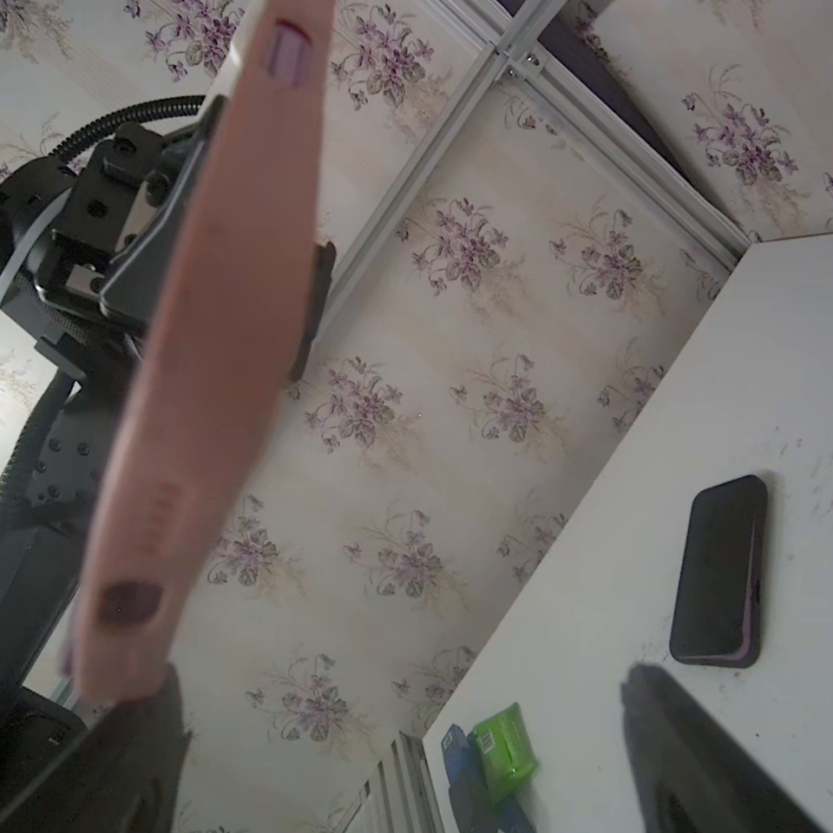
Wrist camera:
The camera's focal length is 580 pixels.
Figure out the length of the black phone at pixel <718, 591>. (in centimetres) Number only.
14.7
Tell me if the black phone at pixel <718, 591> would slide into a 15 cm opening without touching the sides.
yes
